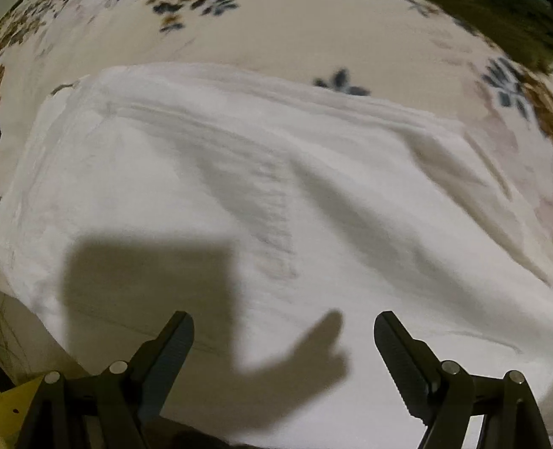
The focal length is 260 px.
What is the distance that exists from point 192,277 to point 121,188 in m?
0.078

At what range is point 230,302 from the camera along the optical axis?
141mm

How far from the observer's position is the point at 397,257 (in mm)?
149

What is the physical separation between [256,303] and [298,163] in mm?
86

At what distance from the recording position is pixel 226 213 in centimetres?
14.9

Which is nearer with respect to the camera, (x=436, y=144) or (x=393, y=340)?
(x=393, y=340)

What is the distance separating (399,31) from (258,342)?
27.8cm

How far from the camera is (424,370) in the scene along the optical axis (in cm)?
6.3

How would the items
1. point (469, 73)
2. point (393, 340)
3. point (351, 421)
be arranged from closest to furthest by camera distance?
point (393, 340) < point (351, 421) < point (469, 73)

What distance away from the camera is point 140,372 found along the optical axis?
0.206ft

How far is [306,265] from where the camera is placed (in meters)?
0.144

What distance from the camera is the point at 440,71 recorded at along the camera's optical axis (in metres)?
0.165

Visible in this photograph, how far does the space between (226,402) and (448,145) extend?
23.7 cm

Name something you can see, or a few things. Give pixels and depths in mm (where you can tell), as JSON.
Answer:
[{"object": "white cotton pants", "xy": [281, 192], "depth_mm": 151}, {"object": "floral-printed bedspread", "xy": [238, 5]}]

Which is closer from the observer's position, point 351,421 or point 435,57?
point 351,421

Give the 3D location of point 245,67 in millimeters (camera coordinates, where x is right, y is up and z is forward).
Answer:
(-23, 115, 164)

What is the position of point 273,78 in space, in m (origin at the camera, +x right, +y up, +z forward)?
(-0.003, 0.103, 0.163)

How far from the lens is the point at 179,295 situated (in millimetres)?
142
